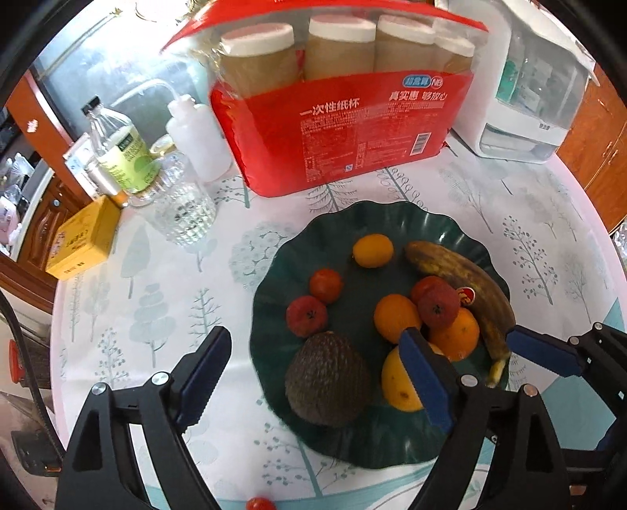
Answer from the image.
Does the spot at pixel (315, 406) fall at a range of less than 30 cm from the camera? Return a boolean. true
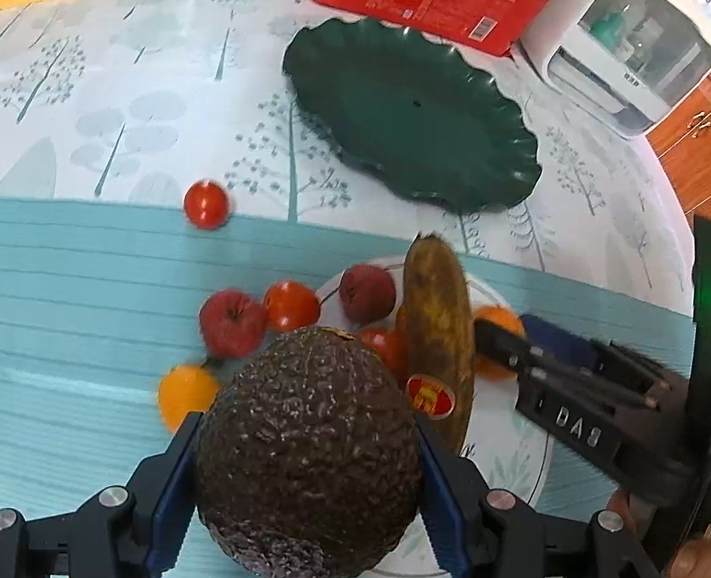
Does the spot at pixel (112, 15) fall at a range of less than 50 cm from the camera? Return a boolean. true
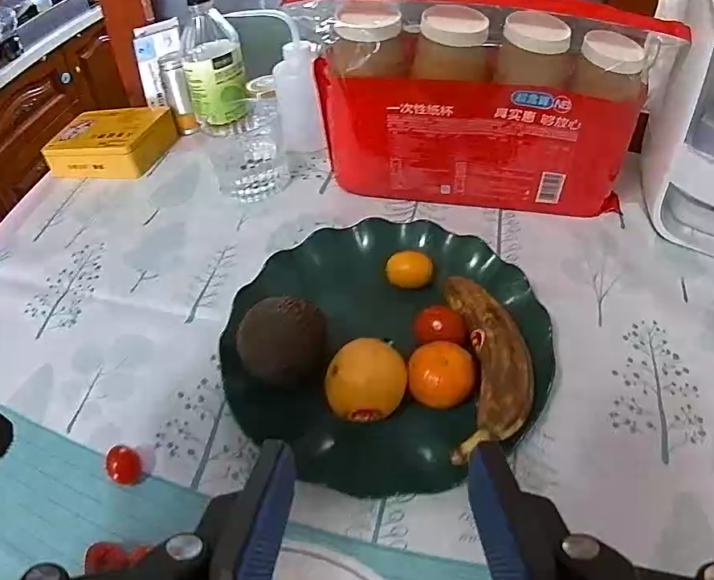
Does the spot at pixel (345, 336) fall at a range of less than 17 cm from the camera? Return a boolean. false
